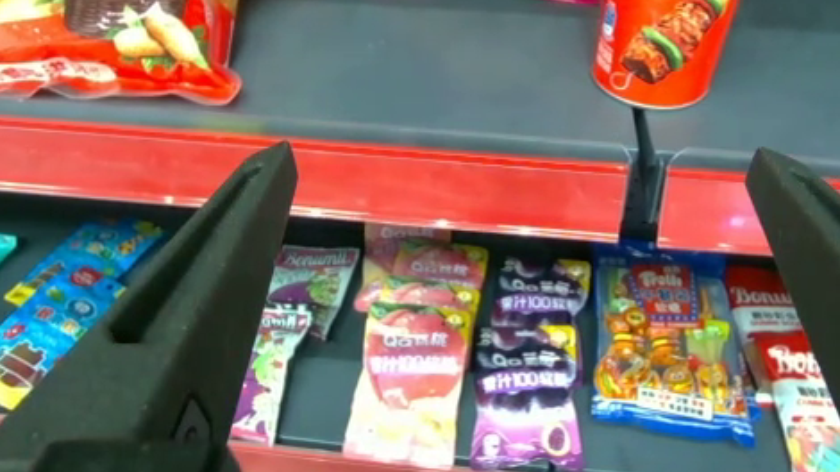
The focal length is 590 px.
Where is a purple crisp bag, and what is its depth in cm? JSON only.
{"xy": [528, 358], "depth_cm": 65.1}
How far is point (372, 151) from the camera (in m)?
0.293
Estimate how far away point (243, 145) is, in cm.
30.0
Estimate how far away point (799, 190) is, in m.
0.112
